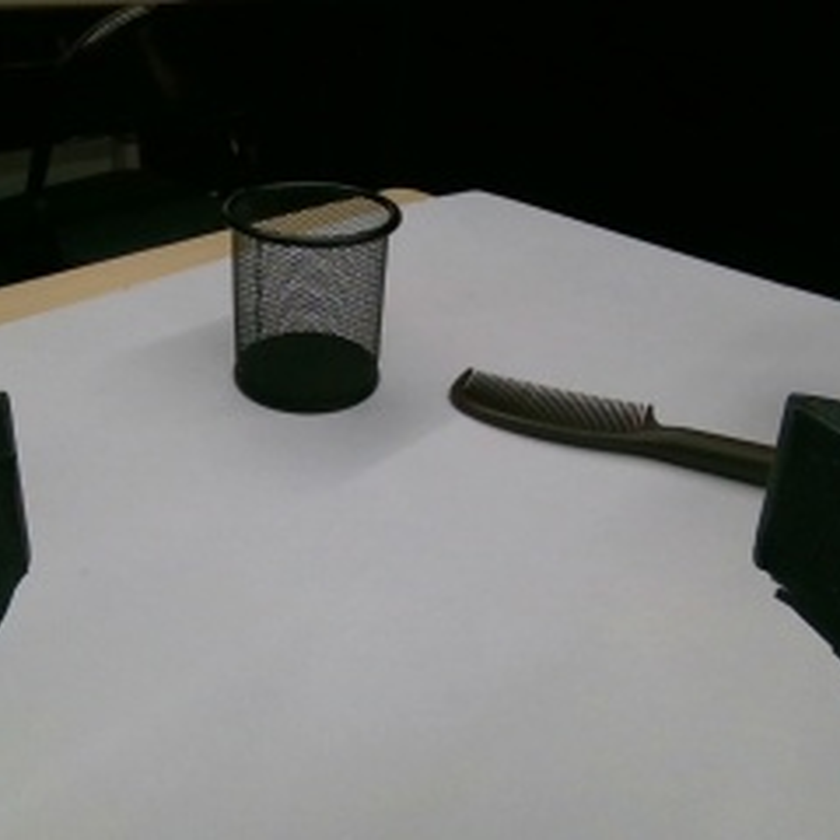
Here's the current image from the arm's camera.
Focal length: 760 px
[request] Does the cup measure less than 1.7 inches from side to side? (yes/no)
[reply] no
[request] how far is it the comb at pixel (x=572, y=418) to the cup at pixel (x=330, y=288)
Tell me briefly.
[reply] approx 5.8 inches
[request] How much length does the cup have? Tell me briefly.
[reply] Maybe 5.0 inches.
